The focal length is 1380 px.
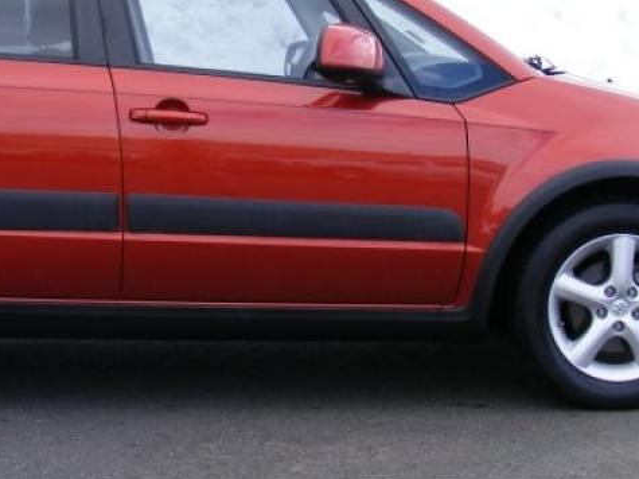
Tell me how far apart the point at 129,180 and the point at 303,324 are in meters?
0.78

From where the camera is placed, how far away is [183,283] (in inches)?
185

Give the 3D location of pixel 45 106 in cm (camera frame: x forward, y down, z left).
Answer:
(461, -45, 93)

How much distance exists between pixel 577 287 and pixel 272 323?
106 cm

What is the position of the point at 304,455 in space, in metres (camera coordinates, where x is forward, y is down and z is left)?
(4.46, 0.69, 0.05)

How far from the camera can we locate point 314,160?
4.67 metres

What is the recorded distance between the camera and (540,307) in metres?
4.84

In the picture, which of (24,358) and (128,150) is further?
(24,358)

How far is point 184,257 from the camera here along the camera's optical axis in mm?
4677

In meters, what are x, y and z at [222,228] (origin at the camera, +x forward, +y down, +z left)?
(4.67, -0.04, 0.33)

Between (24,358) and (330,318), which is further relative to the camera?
(24,358)

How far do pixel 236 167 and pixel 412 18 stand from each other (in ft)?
2.88

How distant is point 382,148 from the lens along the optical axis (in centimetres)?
472

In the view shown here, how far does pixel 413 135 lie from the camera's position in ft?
15.5

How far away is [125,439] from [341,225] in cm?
102

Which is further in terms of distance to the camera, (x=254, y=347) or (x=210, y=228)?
(x=254, y=347)

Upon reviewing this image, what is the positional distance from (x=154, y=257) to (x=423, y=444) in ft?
3.56

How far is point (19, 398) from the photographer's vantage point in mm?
5075

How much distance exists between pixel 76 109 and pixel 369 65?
3.28 ft

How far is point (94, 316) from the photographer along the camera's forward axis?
473cm

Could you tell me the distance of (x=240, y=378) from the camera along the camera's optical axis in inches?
214
